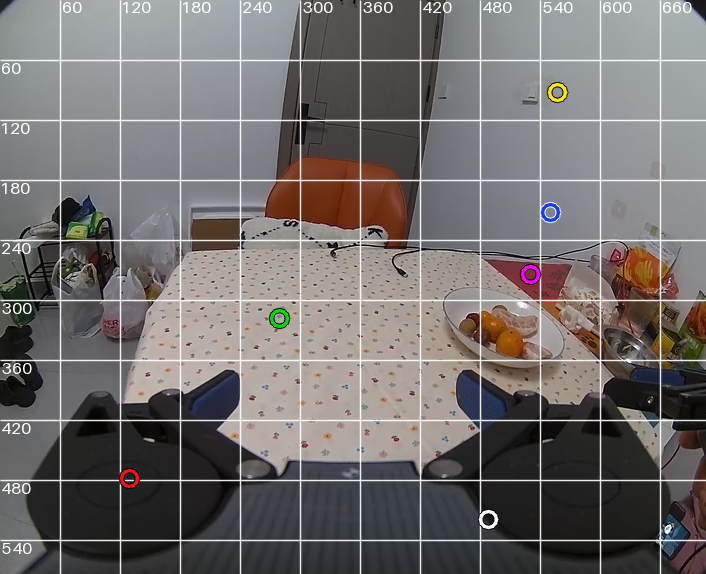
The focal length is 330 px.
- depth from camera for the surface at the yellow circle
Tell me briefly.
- Roughly 88.9 centimeters.
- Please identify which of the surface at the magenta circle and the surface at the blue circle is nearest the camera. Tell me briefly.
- The surface at the magenta circle, I think.
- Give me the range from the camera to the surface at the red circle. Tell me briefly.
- That's 4.7 centimeters.
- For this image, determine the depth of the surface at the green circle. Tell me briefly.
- 45.2 centimeters.
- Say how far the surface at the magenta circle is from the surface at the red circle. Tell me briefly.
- roughly 88.6 centimeters
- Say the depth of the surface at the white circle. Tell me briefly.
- It's about 4.3 centimeters away.
